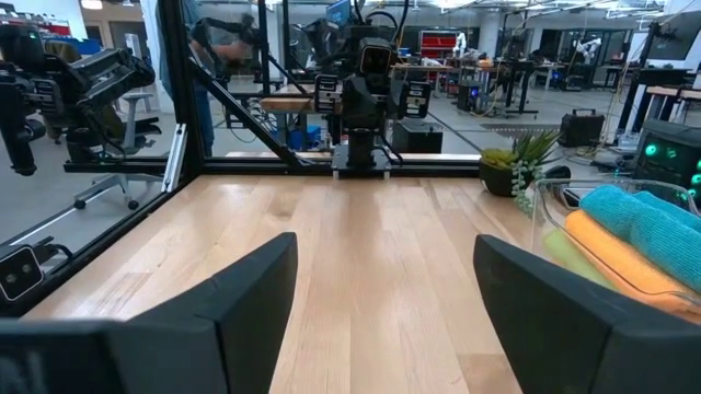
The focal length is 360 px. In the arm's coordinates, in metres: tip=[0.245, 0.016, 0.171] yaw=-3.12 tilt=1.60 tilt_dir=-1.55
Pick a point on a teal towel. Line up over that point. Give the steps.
Teal towel: pixel (665, 240)
Going straight down, the gripper lands: below the image
Error right in the image ≈ 0.243 m
Error up in the image ≈ 0.163 m
Image right, in the arm's axes = (cos(yaw), sin(yaw)) = (cos(-3.12), sin(-3.12)) = (-1.000, -0.022)
Image up, in the arm's axes = (-sin(yaw), cos(yaw)) = (0.022, -1.000)
Move = error right × image right + error up × image up = 0.243 × (-1.000, -0.022) + 0.163 × (0.022, -1.000) = (-0.239, -0.168) m
Target = tip + move = (0.245, 0.016) + (-0.239, -0.168) = (0.006, -0.152) m
Length of the move = √((-0.239)² + (-0.168)²) = 0.292 m
Lined up before moving (within 0.02 m)? 0.292 ≥ 0.02, so no
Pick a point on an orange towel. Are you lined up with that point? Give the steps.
Orange towel: pixel (641, 280)
Going straight down, the gripper lands: below the image
Error right in the image ≈ 0.226 m
Error up in the image ≈ 0.155 m
Image right, in the arm's axes = (cos(yaw), sin(yaw)) = (cos(-3.12), sin(-3.12)) = (-1.000, -0.022)
Image up, in the arm's axes = (-sin(yaw), cos(yaw)) = (0.022, -1.000)
Move = error right × image right + error up × image up = 0.226 × (-1.000, -0.022) + 0.155 × (0.022, -1.000) = (-0.223, -0.160) m
Target = tip + move = (0.245, 0.016) + (-0.223, -0.160) = (0.022, -0.144) m
Length of the move = √((-0.223)² + (-0.160)²) = 0.274 m
Lined up (within 0.02 m)? 0.274 ≥ 0.02, so no
